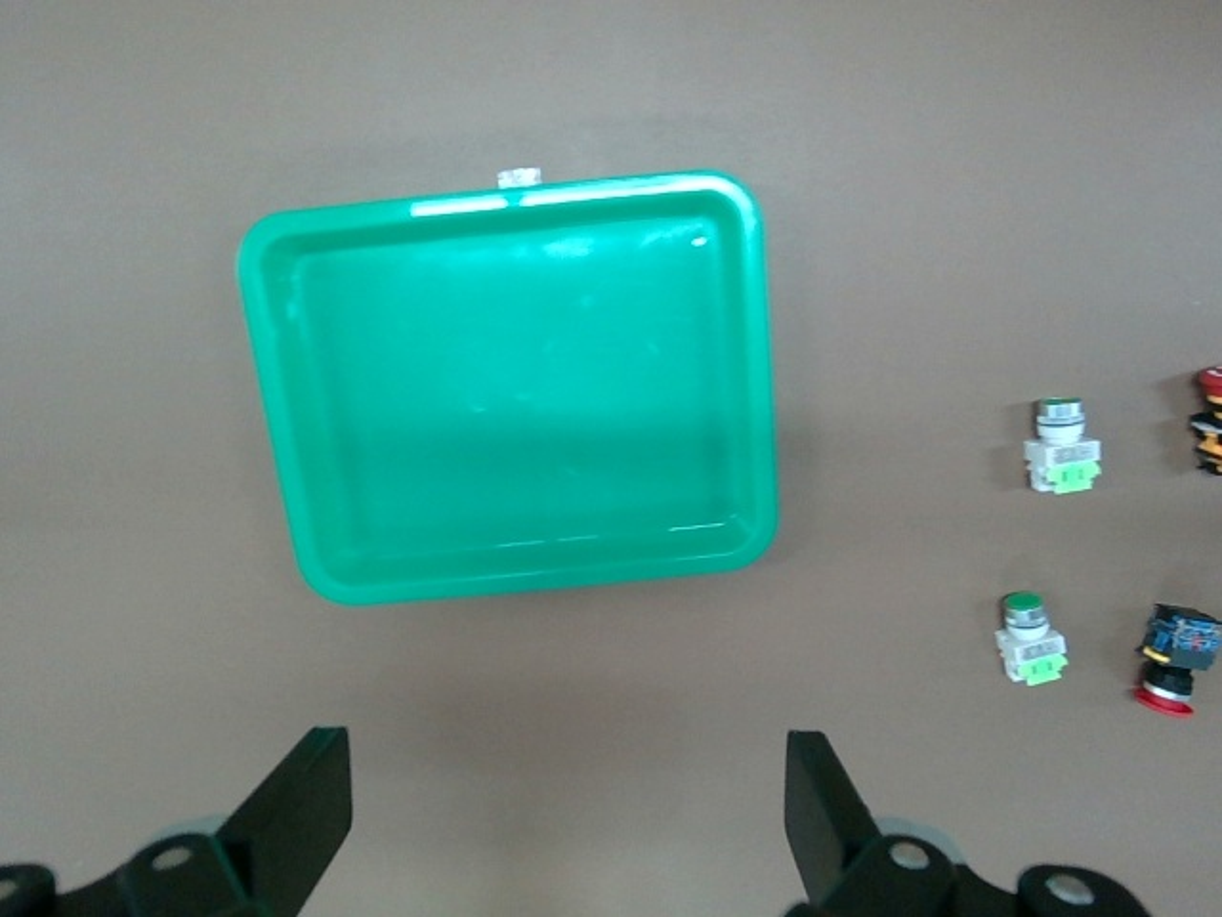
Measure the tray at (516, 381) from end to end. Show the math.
True size ≈ 33.0 cm
Edges: (265, 411), (768, 367)
Size in pixels = √((768 − 265)² + (411 − 367)²) = 505 px
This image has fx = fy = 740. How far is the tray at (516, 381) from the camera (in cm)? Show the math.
Distance = focal length × true size / size in pixels = 740 × 33.0 / 505 = 48.4 cm
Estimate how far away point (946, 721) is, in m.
0.581
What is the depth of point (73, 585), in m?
0.537
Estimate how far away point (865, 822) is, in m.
0.116
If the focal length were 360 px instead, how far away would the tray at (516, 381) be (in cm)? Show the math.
Distance = focal length × true size / size in pixels = 360 × 33.0 / 505 = 23.5 cm
